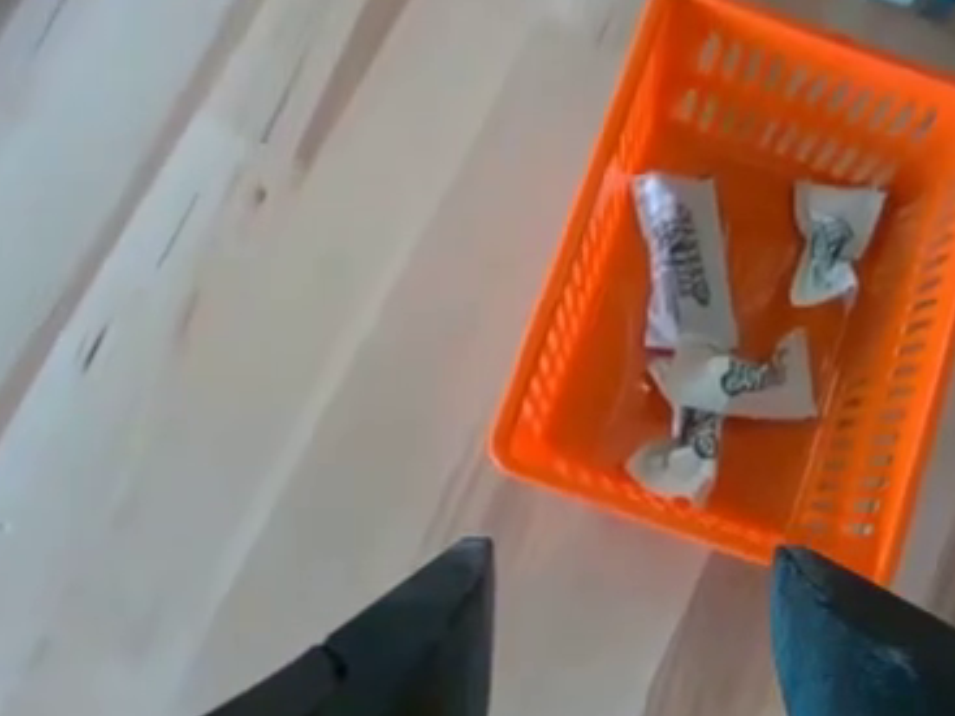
To be in line with the bin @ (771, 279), the fingertips should slide 6cm to the right.
The fingertips would draw even with the bin after a forward move of 20cm.
In the eye-in-hand camera, the up/down gap between the gripper's aim and the bin is 1cm up.
